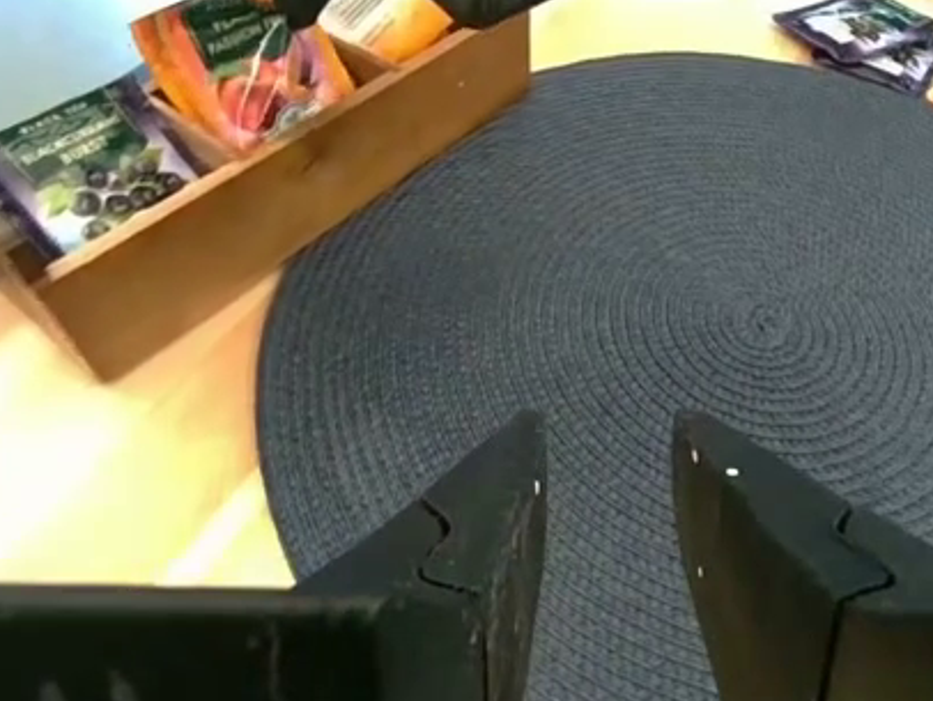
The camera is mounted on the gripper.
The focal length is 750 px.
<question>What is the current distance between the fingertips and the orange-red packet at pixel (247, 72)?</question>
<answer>approx 24.8 centimeters</answer>
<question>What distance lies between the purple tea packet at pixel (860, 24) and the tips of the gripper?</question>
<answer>That's about 41.8 centimeters.</answer>
